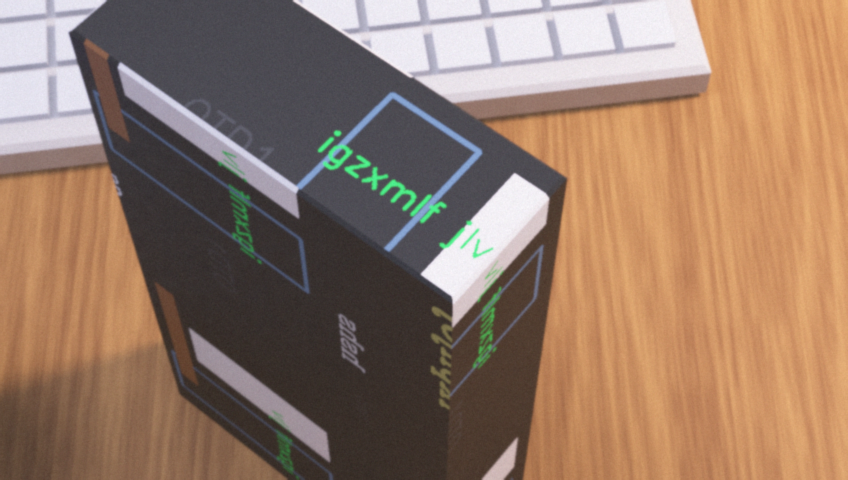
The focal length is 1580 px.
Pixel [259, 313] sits 34.2cm from the camera.
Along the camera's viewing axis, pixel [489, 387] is 32.3cm out.
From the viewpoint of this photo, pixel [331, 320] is 31.5cm away.
